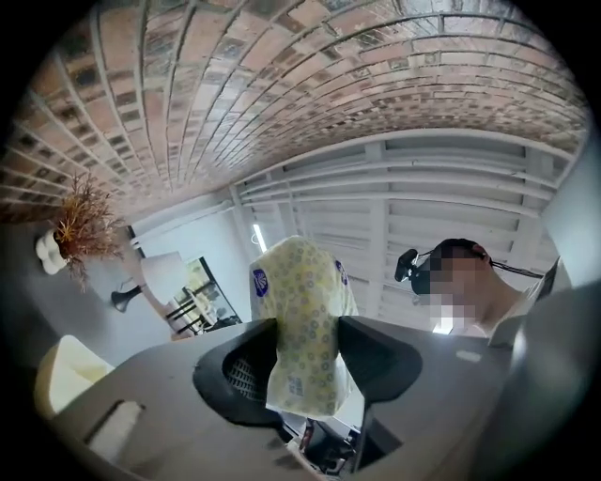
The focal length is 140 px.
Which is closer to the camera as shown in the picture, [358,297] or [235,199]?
[358,297]

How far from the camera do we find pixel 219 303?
352.8 centimetres

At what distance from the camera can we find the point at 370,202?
1567 mm

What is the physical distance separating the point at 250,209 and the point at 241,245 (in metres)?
1.103

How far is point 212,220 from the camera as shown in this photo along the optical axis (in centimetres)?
306.1

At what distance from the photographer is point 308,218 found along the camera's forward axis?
246.4 cm

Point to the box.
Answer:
[302,301]

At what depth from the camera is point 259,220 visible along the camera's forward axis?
11.602ft

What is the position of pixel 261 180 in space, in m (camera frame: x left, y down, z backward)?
(0.766, -1.127, -2.459)

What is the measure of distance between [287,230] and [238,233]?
5.906 feet

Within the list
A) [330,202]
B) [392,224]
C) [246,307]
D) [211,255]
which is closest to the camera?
[392,224]

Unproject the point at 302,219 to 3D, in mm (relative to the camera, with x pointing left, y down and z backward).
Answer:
(-1, -379, -2402)

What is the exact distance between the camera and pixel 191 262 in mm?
2882

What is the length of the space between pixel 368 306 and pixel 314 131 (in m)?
2.665

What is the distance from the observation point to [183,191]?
56.30 inches

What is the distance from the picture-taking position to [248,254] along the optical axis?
3497 mm

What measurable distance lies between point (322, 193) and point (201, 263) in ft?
11.196

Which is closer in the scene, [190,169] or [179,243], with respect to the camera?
[190,169]
